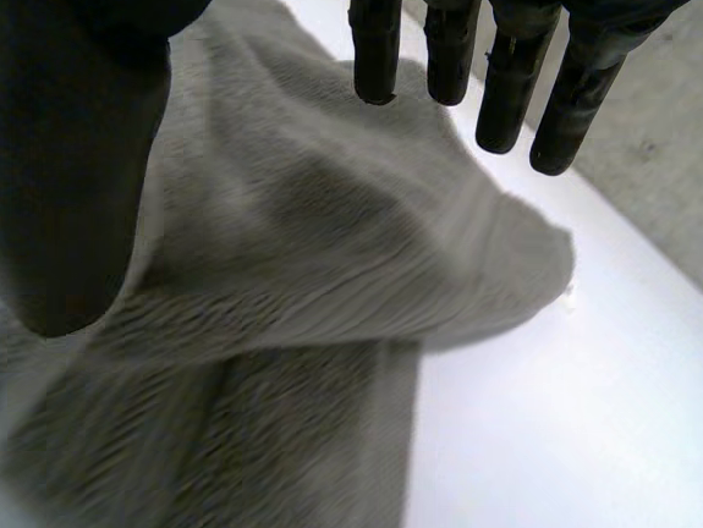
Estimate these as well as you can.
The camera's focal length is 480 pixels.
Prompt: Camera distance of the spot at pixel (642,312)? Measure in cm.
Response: 42.3 centimetres

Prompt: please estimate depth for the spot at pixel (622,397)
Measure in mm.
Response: 307 millimetres

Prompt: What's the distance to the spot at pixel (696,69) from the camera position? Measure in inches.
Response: 20.6 inches

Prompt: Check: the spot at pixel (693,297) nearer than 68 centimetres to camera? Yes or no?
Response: yes

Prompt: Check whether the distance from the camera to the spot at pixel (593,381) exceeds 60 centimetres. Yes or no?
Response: no

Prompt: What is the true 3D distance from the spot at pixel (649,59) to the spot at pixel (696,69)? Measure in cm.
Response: 4.8 centimetres

